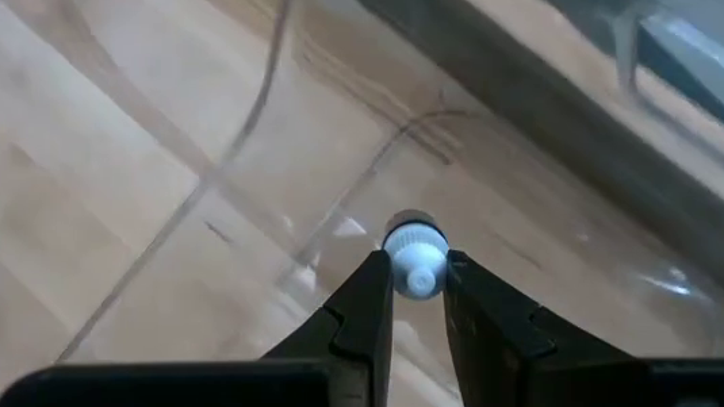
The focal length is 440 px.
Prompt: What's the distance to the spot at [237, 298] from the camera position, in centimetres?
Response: 17.9

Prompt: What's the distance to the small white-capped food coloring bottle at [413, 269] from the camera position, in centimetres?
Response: 10.5

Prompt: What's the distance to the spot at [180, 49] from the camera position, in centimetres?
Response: 18.3

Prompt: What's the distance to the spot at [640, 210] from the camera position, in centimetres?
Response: 14.7

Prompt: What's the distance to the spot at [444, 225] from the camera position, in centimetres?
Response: 16.5

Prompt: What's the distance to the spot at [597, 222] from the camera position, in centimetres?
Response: 15.5

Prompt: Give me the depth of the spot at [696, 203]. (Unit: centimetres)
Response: 13.2

